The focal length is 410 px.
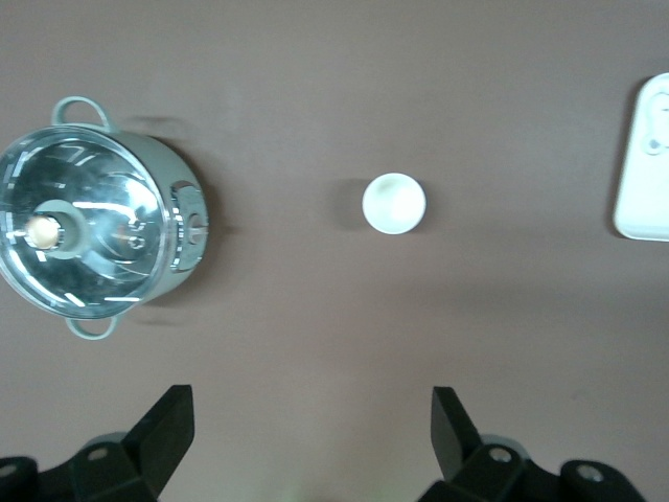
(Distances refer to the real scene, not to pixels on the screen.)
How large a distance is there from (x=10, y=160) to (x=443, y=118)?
1.812 feet

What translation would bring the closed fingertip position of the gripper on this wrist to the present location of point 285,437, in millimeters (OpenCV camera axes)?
(-77, 243, 513)

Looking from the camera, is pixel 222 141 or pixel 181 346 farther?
pixel 181 346

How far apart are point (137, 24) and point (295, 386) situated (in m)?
0.59

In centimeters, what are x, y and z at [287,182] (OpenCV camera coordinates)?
(-7.4, -10.8, 60.0)

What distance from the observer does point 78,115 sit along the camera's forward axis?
60.4 centimetres

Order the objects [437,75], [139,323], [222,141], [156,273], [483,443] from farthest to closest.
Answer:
[139,323]
[222,141]
[437,75]
[156,273]
[483,443]

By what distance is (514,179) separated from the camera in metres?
0.58

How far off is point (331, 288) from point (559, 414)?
1.353 ft

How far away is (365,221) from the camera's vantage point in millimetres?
602

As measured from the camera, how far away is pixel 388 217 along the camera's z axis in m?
0.52

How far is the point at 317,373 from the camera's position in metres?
0.65

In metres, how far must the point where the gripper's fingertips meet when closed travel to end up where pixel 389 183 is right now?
0.39

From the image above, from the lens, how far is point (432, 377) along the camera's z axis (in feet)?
2.10

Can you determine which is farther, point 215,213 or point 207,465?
point 207,465

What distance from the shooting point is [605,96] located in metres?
0.55

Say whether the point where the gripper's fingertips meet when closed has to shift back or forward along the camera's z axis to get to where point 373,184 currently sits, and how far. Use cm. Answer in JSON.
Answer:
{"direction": "forward", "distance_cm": 35.0}

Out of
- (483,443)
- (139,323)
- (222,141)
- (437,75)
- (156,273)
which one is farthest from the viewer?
(139,323)

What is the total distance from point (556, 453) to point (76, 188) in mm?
822

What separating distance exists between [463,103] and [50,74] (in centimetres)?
60.6

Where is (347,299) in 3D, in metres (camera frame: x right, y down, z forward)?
(0.015, 0.068, 0.626)

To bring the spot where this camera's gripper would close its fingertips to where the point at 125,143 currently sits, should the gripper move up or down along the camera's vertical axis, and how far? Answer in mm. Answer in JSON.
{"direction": "up", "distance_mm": 198}

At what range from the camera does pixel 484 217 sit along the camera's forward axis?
0.59 metres

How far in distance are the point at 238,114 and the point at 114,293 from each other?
303 mm

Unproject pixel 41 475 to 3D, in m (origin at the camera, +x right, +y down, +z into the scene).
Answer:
(-0.077, 0.057, 0.104)

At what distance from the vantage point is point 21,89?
604 millimetres

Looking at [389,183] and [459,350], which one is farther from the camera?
[459,350]
